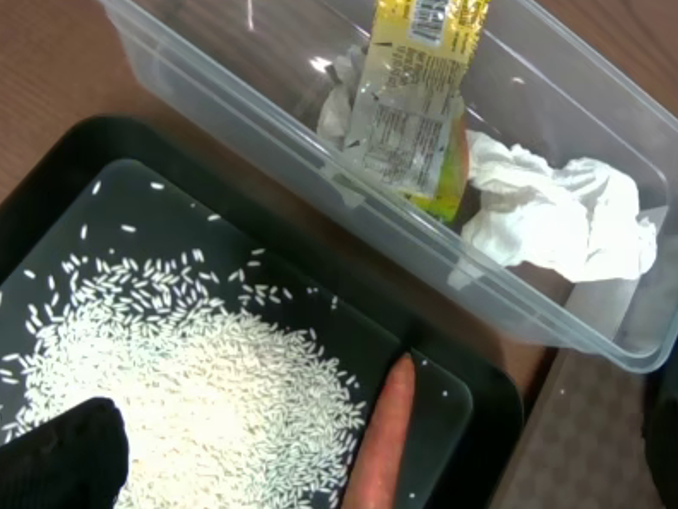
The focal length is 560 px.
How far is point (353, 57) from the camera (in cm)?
31.7
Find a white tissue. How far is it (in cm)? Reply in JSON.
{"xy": [555, 221], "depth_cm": 30.6}
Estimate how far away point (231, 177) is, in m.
0.31
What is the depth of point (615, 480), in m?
0.35
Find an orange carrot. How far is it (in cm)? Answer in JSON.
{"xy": [365, 496], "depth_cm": 28.0}
